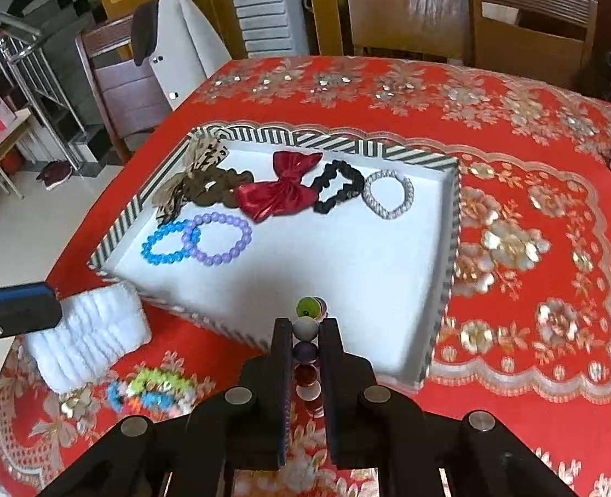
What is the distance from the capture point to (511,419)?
196 mm

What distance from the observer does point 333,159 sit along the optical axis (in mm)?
369

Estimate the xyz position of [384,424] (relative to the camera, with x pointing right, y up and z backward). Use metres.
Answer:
(0.020, -0.043, -0.074)

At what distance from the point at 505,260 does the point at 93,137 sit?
2329mm

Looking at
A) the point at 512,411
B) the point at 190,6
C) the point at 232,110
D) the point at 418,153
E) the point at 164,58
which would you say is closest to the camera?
the point at 512,411

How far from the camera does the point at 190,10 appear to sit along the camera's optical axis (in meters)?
0.686

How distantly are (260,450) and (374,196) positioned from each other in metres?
0.296

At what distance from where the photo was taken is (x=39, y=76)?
4.644 ft

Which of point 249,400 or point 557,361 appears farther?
point 557,361

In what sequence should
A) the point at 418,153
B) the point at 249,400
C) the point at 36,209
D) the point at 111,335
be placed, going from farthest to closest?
the point at 36,209, the point at 418,153, the point at 111,335, the point at 249,400

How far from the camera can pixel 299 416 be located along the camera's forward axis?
0.228m

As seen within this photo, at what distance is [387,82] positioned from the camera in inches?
18.85

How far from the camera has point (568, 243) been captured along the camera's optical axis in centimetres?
27.2

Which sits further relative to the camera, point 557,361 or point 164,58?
point 164,58

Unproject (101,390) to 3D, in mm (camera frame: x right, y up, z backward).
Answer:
(-188, -133, -252)

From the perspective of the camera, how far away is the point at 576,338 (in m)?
0.217

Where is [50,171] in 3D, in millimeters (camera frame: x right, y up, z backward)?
(-1903, 566, -1945)

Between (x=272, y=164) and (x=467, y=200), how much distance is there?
8.78 inches

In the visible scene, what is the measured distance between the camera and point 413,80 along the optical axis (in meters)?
0.475

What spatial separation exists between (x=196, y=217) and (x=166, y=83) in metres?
0.712

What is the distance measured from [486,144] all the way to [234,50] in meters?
1.010

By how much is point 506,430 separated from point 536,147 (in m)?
0.428

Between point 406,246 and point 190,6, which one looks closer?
point 406,246
